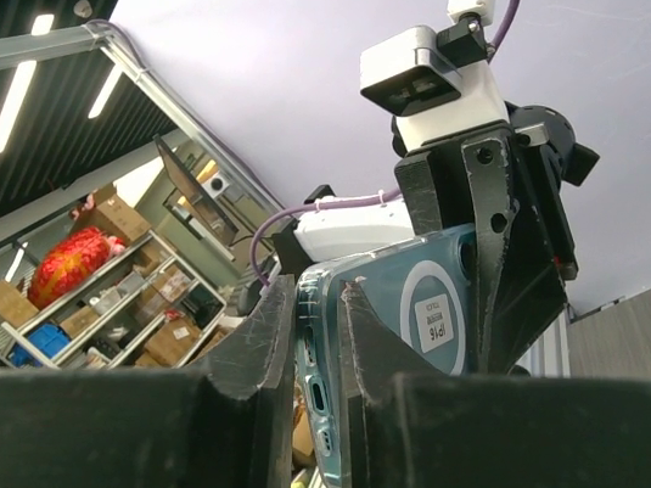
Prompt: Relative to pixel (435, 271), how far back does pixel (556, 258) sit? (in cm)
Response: 4.1

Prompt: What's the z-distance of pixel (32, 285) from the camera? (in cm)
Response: 351.9

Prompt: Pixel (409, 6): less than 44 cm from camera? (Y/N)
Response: N.

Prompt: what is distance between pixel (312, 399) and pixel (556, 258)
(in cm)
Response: 16.9

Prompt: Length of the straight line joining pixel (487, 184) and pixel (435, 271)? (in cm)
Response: 5.3

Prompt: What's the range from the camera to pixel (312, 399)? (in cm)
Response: 14.0

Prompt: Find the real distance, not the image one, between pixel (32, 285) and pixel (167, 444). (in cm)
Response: 411.3

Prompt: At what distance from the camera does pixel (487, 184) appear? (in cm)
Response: 22.5

